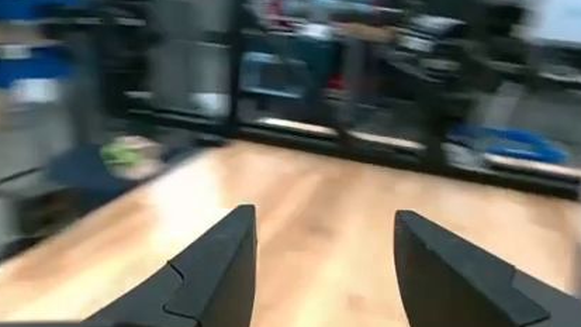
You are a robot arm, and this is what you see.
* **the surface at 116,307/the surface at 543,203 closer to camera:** The surface at 116,307.
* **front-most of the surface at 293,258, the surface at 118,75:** The surface at 293,258.
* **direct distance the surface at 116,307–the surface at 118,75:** 88.4 cm.
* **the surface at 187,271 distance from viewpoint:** 7.2 cm.
